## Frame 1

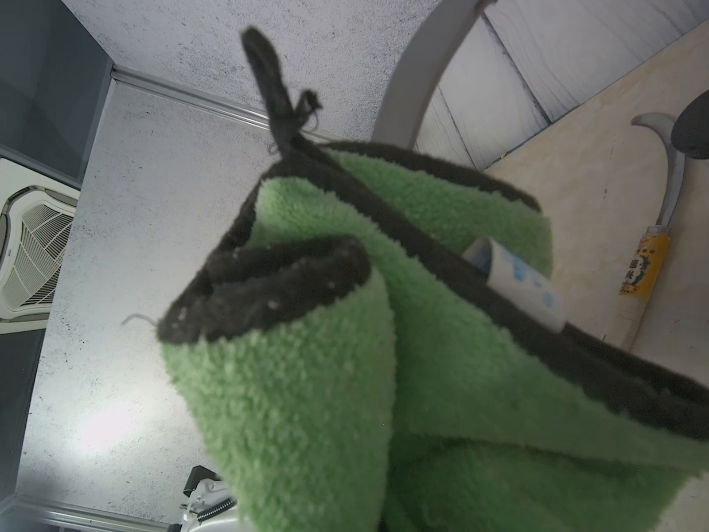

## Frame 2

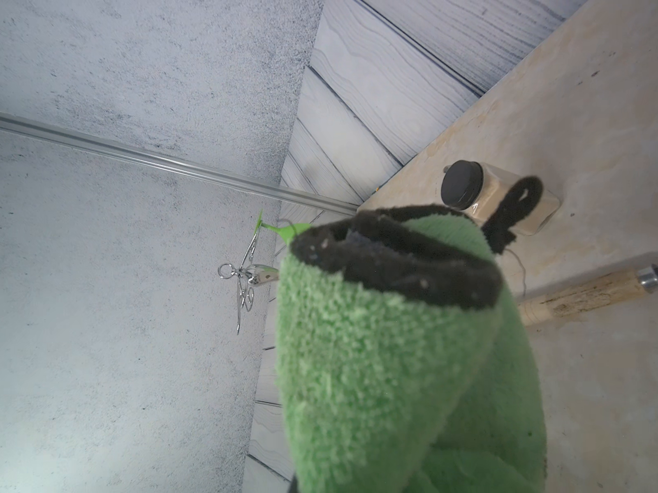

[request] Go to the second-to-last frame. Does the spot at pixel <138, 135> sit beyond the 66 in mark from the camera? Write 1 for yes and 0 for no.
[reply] 0
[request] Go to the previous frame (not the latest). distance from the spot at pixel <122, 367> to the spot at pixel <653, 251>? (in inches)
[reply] 36.6 in
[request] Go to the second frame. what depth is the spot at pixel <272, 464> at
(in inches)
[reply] 27.8 in
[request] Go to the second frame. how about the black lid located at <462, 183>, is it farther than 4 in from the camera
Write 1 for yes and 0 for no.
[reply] 1
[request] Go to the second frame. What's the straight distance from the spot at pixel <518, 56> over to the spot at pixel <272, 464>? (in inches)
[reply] 36.3 in
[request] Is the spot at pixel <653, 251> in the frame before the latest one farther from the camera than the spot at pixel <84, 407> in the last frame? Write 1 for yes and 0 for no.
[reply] 0
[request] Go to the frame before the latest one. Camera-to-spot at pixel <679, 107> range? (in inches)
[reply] 13.6 in
